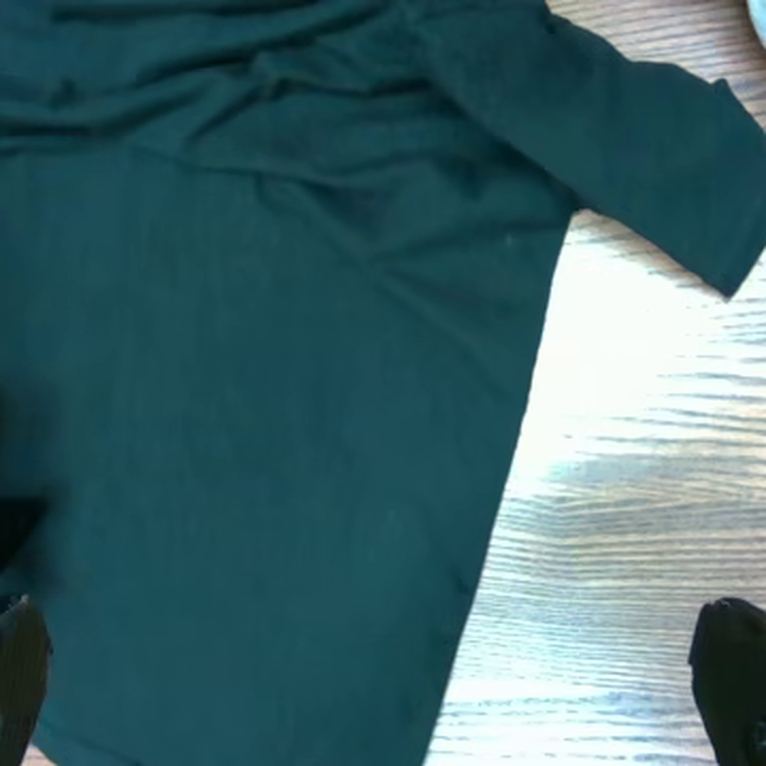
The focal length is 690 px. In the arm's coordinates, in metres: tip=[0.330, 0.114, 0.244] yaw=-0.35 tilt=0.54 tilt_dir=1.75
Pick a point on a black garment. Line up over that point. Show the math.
Black garment: pixel (226, 201)
Where the gripper would land: (521, 468)
Error right in the image ≈ -0.164 m
Error up in the image ≈ 0.146 m
Image right, in the arm's axes = (cos(yaw), sin(yaw)) = (cos(-0.35), sin(-0.35)) = (0.939, -0.343)
Image up, in the arm's axes = (-sin(yaw), cos(yaw)) = (0.343, 0.939)
Move = error right × image right + error up × image up = -0.164 × (0.939, -0.343) + 0.146 × (0.343, 0.939) = (-0.104, 0.193) m
New position = tip + move = (0.330, 0.114) + (-0.104, 0.193) = (0.226, 0.307) m
Distance to move = √((-0.104)² + 0.193²) = 0.219 m
Lined up already (within 0.02 m)? 0.219 ≥ 0.02, so no
